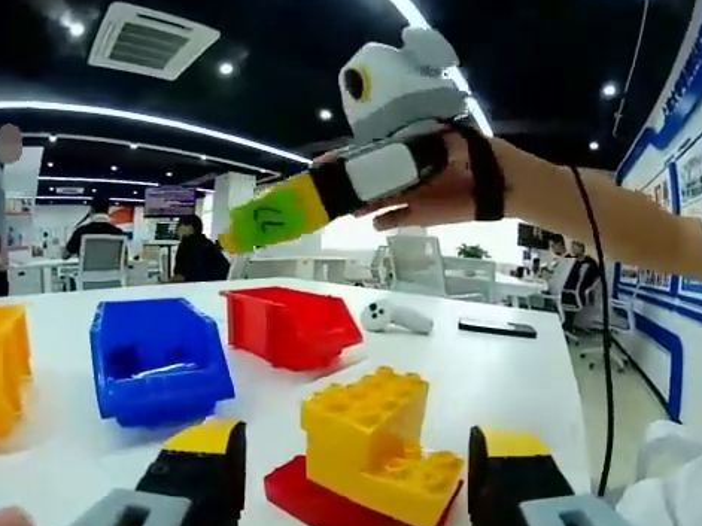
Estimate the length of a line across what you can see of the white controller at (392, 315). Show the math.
Real size ≈ 12.5 cm
Endpoints: (361, 315), (429, 317)
Size in pixels = √((429 − 361)² + (317 − 315)²) = 68 px
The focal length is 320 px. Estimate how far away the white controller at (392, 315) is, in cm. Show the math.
Depth = focal length × real size ÷ size in pixels = 320 × 12.5 ÷ 68 = 58.8 cm
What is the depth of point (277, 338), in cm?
35.7
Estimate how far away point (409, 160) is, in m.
0.144
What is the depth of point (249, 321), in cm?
39.5
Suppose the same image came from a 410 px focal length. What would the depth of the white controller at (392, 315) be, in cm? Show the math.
Depth = focal length × real size ÷ size in pixels = 410 × 12.5 ÷ 68 = 75.4 cm
